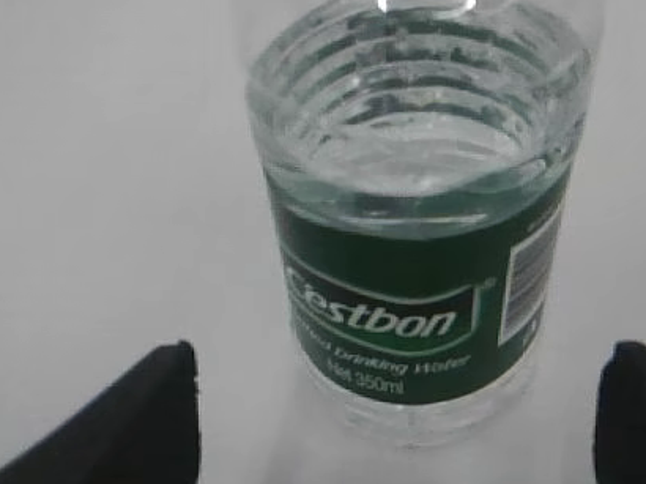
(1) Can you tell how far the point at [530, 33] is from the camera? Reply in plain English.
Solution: Somewhere near 28.6 centimetres.
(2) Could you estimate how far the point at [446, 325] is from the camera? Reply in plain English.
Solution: The camera is 14.0 centimetres from the point at [446, 325].
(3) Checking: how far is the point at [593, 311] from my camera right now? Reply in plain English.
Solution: Close to 20.3 centimetres.
